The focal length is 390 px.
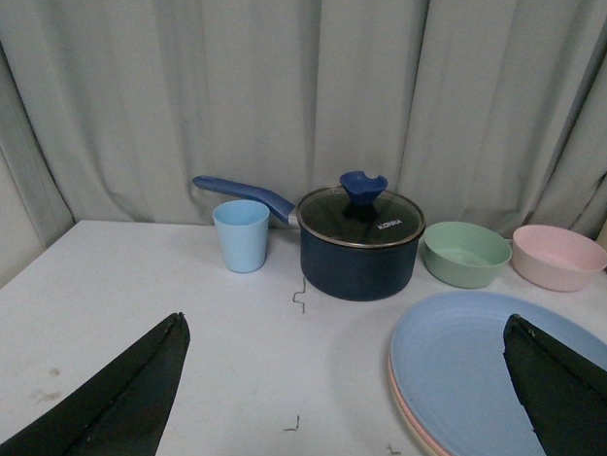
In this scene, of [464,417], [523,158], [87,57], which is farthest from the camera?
[523,158]

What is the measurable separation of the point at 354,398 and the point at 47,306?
1.307 ft

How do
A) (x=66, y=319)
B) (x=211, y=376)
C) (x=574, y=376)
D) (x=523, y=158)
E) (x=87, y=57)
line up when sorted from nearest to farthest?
(x=574, y=376) → (x=211, y=376) → (x=66, y=319) → (x=87, y=57) → (x=523, y=158)

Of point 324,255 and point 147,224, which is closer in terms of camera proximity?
point 324,255

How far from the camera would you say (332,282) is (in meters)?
0.50

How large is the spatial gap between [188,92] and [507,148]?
0.46 meters

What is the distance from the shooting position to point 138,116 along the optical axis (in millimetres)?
537

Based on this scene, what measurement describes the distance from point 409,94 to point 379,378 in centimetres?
35.4

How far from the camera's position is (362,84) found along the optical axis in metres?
0.50

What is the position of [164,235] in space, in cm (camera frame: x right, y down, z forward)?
(-22.7, 1.3, 63.1)

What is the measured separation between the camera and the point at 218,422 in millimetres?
353

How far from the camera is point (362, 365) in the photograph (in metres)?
0.41

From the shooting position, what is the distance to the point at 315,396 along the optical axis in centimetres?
37.8

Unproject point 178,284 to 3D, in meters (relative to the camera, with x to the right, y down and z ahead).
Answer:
(-0.171, 0.077, 0.529)

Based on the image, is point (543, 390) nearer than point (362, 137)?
Yes

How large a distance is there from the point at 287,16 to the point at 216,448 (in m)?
0.47

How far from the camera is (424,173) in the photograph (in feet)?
1.86

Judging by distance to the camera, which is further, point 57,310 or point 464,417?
point 57,310

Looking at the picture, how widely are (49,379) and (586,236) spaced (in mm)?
763

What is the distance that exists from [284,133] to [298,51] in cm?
10.9

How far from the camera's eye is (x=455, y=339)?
429mm

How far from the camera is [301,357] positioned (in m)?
0.42

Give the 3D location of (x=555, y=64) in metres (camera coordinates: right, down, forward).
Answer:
(0.317, -0.205, 0.488)
